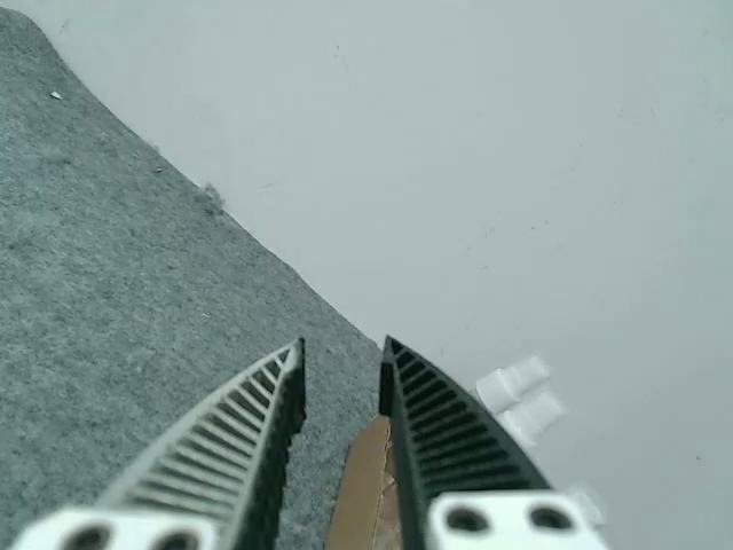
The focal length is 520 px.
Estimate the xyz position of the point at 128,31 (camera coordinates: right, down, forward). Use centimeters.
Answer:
(-19.1, -20.1, 43.5)

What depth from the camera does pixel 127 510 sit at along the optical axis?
0.077m

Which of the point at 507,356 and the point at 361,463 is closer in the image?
the point at 361,463

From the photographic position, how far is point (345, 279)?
0.495 metres

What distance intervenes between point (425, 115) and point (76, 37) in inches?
11.90

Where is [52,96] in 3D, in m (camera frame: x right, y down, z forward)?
(-0.226, -0.130, 0.386)

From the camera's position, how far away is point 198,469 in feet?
0.282

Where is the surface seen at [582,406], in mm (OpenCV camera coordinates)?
(213, 126, 502)

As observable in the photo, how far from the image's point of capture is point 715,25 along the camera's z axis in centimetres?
37.1

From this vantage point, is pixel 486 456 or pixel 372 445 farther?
pixel 372 445

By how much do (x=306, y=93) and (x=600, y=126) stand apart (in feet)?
0.774

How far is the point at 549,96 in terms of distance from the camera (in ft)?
1.325

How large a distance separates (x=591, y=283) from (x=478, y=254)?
0.324ft

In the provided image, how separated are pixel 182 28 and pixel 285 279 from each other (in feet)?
0.738

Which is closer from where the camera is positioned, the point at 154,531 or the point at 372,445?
the point at 154,531

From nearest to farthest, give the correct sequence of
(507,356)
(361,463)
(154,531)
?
(154,531) < (361,463) < (507,356)

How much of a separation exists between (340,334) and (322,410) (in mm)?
96

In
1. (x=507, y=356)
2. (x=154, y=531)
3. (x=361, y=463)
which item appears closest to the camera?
(x=154, y=531)

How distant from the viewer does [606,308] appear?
1.506 ft

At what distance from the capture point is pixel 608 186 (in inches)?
16.51

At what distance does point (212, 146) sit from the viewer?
0.465 metres

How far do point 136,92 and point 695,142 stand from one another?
456 millimetres

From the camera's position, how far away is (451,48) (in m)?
0.404
